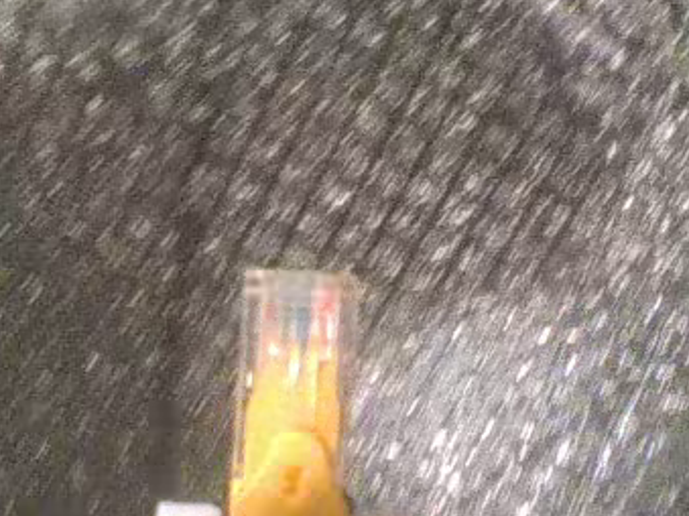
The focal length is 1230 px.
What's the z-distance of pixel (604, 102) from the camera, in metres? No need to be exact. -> 0.27
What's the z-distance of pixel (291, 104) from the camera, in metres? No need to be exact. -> 0.27
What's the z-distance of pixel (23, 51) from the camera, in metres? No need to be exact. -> 0.27
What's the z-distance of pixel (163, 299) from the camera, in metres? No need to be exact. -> 0.28
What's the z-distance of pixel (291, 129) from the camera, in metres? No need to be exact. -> 0.27
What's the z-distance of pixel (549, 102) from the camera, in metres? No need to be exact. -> 0.27
